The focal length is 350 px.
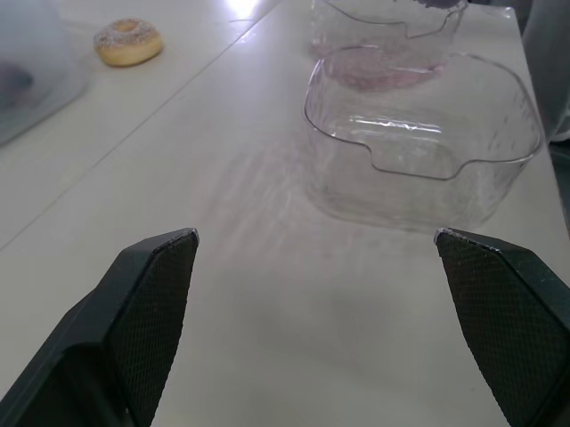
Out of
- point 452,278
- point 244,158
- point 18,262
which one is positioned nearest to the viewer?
point 452,278

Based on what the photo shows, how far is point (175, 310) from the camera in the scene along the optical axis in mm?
81

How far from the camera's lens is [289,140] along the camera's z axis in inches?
13.15

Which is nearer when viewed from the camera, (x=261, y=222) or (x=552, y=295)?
(x=552, y=295)

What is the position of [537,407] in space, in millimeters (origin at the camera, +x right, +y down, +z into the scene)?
(45, 35, 62)

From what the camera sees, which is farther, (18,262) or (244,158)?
(244,158)

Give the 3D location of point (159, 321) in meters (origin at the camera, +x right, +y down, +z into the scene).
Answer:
(-0.026, 0.022, 0.072)

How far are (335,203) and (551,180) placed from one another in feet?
0.615

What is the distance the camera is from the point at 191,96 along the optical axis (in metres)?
0.397

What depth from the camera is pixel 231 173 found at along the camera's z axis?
12.00 inches

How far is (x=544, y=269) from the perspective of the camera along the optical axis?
68mm

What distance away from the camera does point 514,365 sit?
0.068 m

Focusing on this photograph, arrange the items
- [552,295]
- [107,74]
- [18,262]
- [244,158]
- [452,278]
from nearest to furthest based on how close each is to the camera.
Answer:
1. [552,295]
2. [452,278]
3. [18,262]
4. [244,158]
5. [107,74]

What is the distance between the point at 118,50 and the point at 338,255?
15.43 inches

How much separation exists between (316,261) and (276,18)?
47.7 cm

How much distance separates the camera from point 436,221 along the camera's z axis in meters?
0.263

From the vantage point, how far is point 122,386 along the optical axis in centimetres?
5.9

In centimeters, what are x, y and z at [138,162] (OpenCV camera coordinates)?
(-13.4, -4.7, 31.7)

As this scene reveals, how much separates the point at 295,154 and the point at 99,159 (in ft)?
0.594

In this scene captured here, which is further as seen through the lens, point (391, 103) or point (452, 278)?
point (391, 103)

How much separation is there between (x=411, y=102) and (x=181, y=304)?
360 millimetres

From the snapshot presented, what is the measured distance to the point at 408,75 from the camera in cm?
39.5

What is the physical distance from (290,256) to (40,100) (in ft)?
1.042
